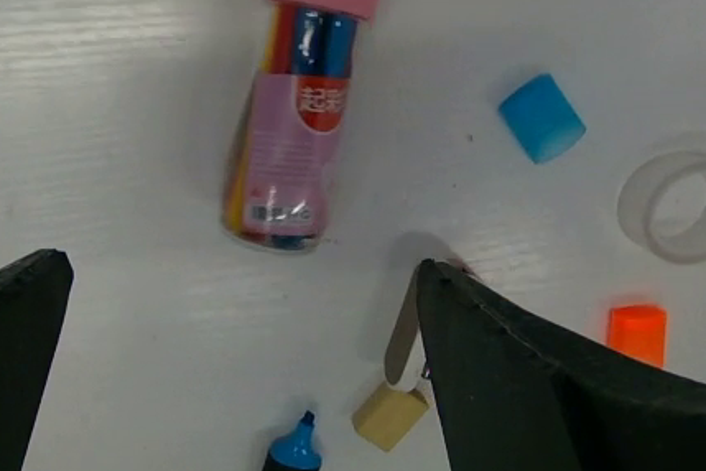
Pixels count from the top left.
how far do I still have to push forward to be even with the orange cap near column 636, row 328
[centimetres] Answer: 7.0
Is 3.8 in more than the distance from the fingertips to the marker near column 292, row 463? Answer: No
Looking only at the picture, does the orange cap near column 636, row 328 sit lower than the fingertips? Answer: Yes
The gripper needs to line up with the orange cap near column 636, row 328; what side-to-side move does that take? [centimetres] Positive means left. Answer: -18.8
